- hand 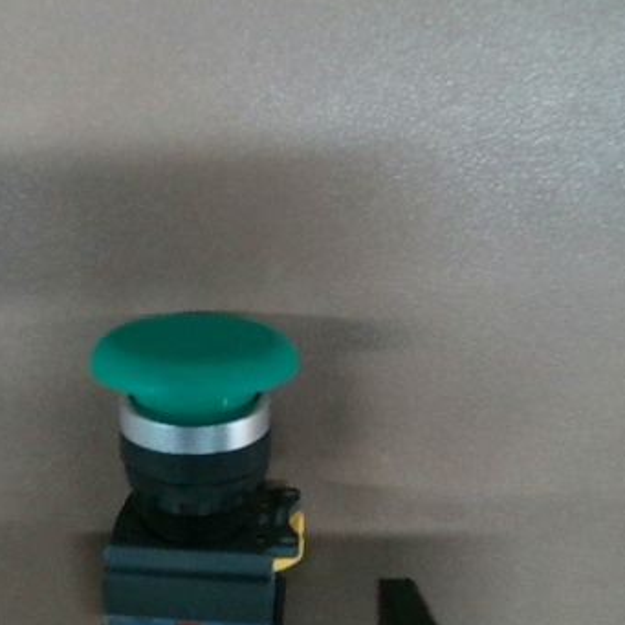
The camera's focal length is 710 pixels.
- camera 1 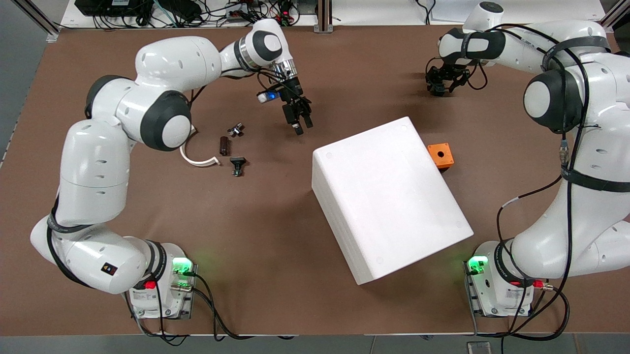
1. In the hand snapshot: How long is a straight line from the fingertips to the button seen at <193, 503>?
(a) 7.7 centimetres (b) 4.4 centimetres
b
